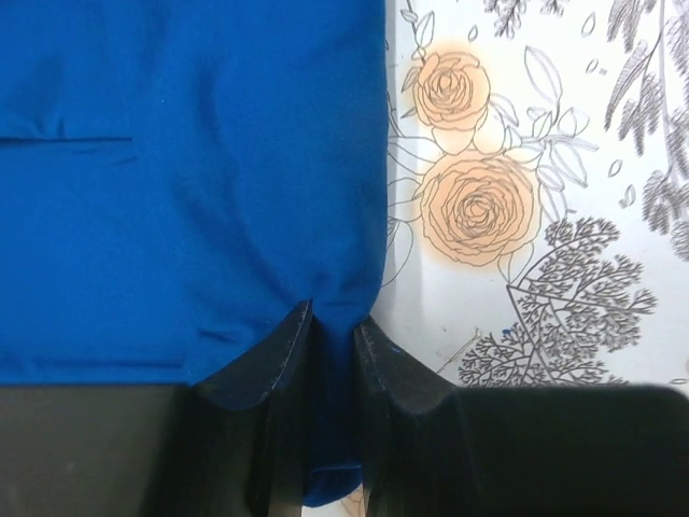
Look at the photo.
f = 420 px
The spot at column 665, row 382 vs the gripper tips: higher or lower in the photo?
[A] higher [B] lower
B
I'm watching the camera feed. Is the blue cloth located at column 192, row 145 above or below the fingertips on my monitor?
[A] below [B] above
B
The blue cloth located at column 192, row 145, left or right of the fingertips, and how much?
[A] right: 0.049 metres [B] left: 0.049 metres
B
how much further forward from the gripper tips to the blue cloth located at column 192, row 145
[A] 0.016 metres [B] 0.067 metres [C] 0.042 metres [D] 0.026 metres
C
